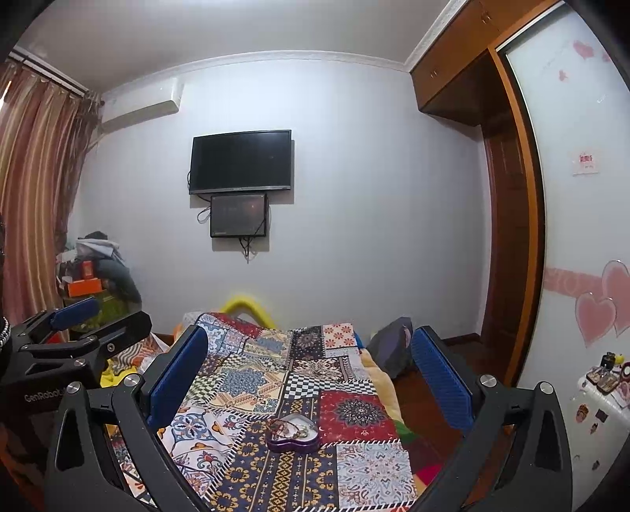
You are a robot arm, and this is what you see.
<question>What's the depth of the point at (353, 266) in this frame?
A) 3.3 m
B) 1.7 m</question>
<answer>B</answer>
<question>Farther one, the purple heart-shaped tin at (293, 440) or the point at (199, 297)?
A) the point at (199, 297)
B) the purple heart-shaped tin at (293, 440)</question>
<answer>A</answer>
<question>Which is closer: the point at (444, 217), the point at (358, 451)?
A) the point at (444, 217)
B) the point at (358, 451)</question>
<answer>B</answer>
<question>What depth would a depth sensor at the camera report for the point at (483, 208)?
A) 1.7 m
B) 3.8 m
C) 18.2 m
D) 8.3 m</question>
<answer>A</answer>
<question>How far does the point at (215, 446) sit from the point at (362, 332)?
A) 10.6 m
B) 5.6 m
C) 3.0 m
D) 1.6 m</question>
<answer>D</answer>
<question>Depth reading at the point at (362, 332)?
A) 1.8 m
B) 3.2 m</question>
<answer>A</answer>
